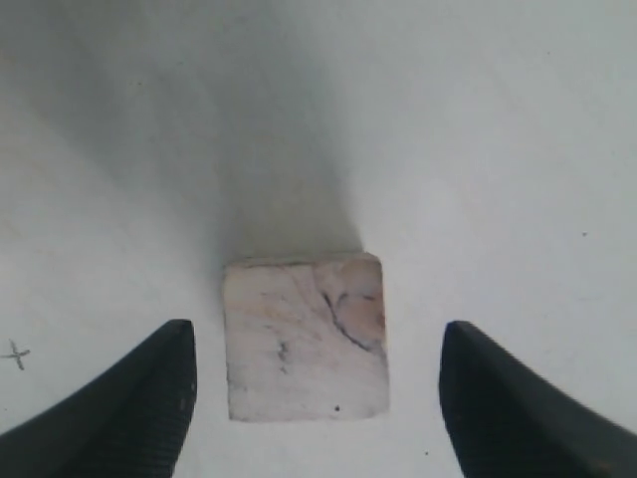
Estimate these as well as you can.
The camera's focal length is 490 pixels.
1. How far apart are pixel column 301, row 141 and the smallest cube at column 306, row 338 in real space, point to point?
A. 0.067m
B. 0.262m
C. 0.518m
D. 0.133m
A
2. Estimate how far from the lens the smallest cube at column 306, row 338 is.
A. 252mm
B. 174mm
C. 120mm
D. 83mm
C
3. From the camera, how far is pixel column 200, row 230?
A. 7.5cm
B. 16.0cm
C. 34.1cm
B
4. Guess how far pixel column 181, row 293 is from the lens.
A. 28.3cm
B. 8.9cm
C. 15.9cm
C
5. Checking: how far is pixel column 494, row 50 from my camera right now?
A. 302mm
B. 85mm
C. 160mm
C
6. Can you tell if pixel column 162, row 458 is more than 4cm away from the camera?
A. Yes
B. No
A
